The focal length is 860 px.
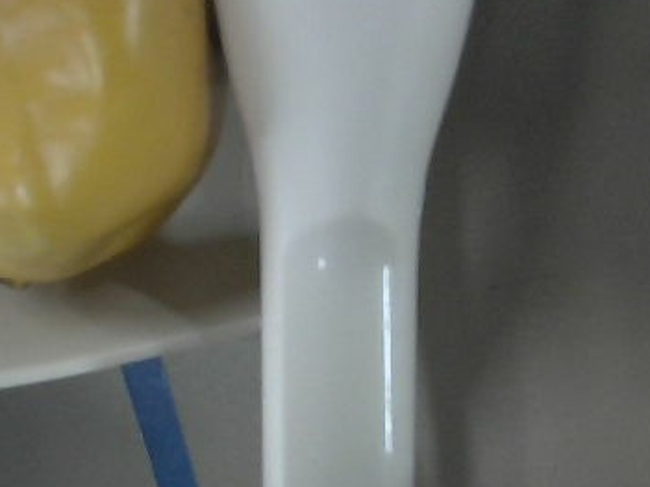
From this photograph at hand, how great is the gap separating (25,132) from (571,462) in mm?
148

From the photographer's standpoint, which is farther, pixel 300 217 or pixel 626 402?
pixel 626 402

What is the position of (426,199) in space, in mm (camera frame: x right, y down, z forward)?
(21, -9, 179)

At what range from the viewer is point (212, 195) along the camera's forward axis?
17.0cm

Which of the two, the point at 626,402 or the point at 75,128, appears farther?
the point at 626,402

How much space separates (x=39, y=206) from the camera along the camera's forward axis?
0.110m

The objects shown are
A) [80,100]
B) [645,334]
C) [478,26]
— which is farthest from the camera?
[645,334]

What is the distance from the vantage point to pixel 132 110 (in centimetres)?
11.0

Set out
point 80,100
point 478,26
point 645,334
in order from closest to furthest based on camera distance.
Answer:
point 80,100 < point 478,26 < point 645,334

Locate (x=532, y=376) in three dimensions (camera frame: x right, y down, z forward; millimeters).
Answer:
(46, 30, 193)

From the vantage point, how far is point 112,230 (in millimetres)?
116

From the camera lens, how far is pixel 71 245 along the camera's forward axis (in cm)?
11.5

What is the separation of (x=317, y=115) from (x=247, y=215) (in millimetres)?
54

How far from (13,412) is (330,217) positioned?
11.4 centimetres

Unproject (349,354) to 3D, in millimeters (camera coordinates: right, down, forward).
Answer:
(3, 16, 123)

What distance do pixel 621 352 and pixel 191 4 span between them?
0.411ft

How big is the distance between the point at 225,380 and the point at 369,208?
0.085 m

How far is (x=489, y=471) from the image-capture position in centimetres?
20.1

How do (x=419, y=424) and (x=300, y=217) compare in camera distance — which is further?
(x=419, y=424)

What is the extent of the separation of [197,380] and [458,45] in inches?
4.00

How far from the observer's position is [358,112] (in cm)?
11.9

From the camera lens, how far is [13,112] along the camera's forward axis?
4.22 inches

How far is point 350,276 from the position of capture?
0.122 m
